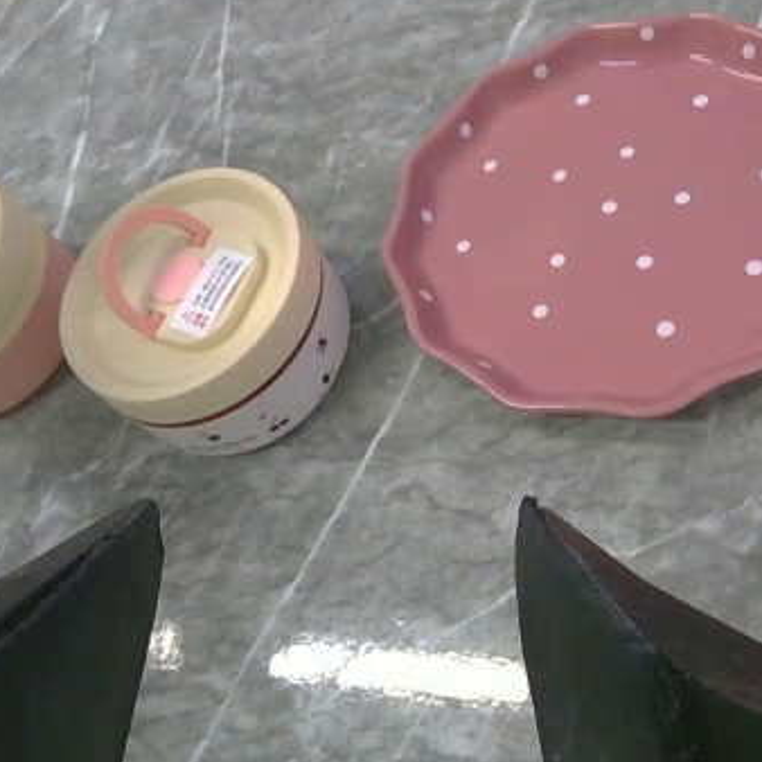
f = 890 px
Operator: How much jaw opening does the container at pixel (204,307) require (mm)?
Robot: 108 mm
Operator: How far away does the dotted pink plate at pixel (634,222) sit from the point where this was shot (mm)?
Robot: 367 mm
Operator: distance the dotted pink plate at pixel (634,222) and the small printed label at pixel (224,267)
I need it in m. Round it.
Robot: 0.17 m
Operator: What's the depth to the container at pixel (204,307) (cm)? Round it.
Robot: 36 cm
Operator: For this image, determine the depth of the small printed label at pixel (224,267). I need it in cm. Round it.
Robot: 37 cm
